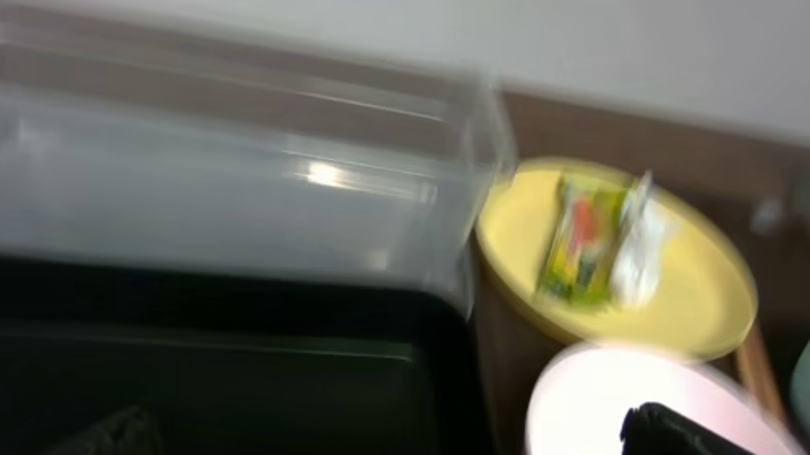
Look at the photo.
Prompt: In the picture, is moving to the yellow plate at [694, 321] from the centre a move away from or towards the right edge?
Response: towards

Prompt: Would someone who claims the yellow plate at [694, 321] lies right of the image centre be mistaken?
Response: no

